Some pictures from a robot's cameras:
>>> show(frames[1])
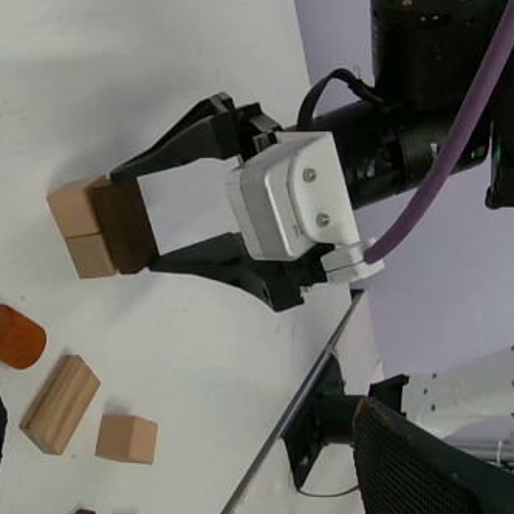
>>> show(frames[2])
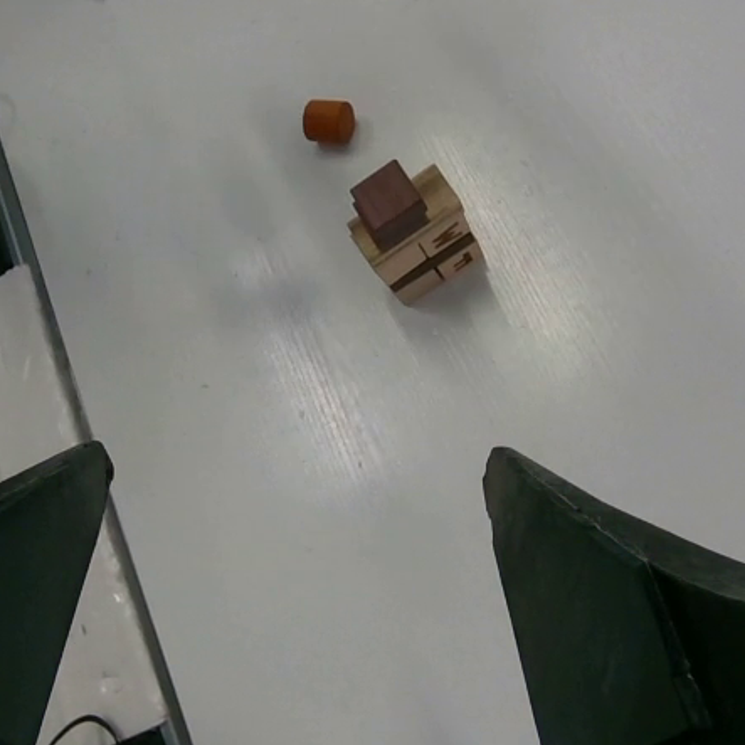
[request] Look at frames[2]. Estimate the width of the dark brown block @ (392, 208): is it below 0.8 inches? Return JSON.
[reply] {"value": false}
